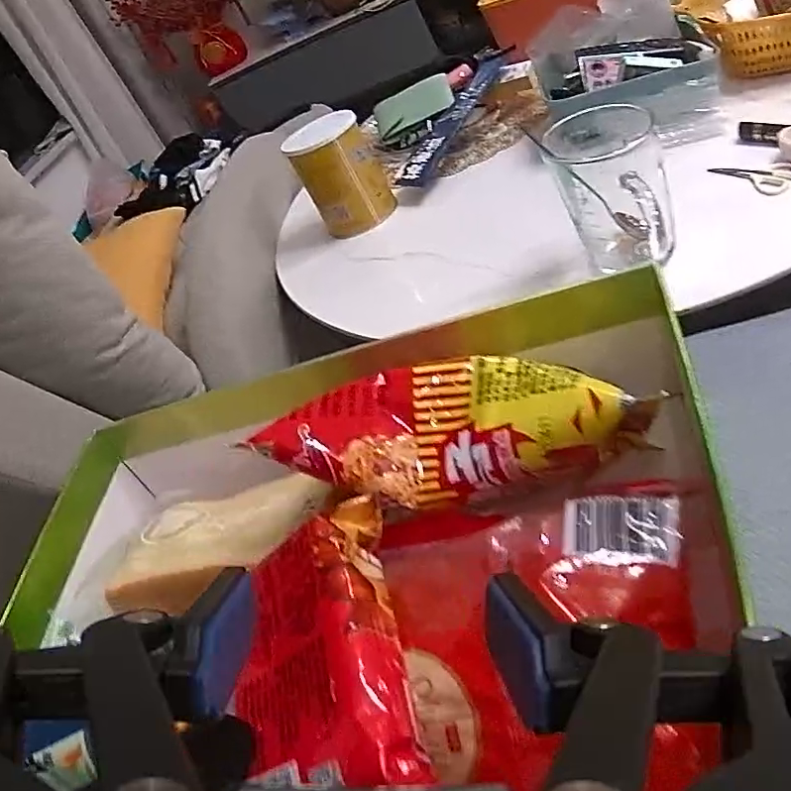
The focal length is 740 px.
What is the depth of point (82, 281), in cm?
50.3
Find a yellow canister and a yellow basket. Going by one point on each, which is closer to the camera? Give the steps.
Yellow canister: pixel (348, 181), depth ~ 74.0 cm
Yellow basket: pixel (783, 43), depth ~ 60.0 cm
Comparison: 60.0 < 74.0
Closer: yellow basket
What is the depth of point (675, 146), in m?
0.622
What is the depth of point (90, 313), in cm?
51.2
